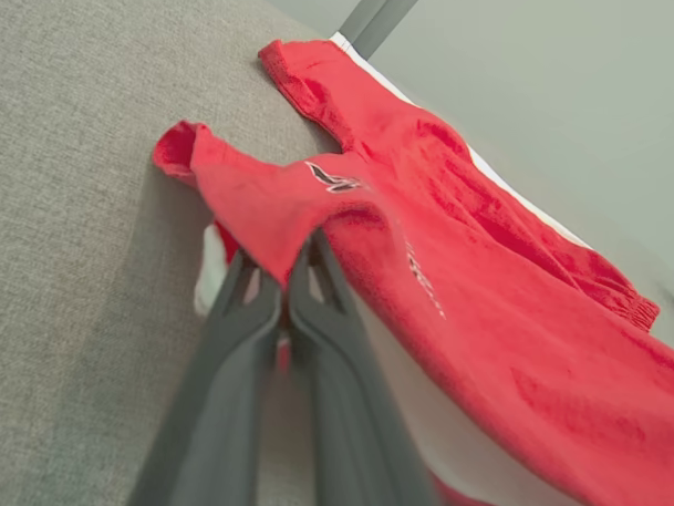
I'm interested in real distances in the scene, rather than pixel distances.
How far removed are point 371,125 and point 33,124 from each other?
0.185 metres

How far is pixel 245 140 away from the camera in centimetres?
24.8

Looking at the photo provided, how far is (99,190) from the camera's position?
178 millimetres

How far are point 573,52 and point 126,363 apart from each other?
2.575ft

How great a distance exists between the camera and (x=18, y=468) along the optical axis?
4.92 inches

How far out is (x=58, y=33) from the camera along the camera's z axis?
0.208 meters

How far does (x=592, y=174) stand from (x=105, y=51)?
0.885 meters

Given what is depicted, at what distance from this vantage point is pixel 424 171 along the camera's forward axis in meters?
0.305

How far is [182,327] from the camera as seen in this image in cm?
17.3

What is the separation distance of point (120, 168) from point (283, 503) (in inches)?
4.94

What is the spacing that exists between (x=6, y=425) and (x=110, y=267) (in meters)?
0.056

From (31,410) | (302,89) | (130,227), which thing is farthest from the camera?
(302,89)

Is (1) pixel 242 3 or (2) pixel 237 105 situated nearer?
(2) pixel 237 105

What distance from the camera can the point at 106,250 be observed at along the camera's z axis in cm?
16.9

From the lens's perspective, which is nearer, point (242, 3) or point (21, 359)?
point (21, 359)

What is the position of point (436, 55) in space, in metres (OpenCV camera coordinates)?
(0.139, -0.274, 0.753)

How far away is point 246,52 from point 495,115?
614 mm

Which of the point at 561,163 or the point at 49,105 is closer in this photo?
the point at 49,105

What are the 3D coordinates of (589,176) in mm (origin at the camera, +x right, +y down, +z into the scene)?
(415, -128, 939)

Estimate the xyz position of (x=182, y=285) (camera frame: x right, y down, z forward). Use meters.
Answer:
(-0.053, 0.011, 0.182)

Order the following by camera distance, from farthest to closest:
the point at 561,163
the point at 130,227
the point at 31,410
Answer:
the point at 561,163 > the point at 130,227 > the point at 31,410

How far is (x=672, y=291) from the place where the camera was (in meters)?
0.537

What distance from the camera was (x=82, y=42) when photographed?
0.703 ft
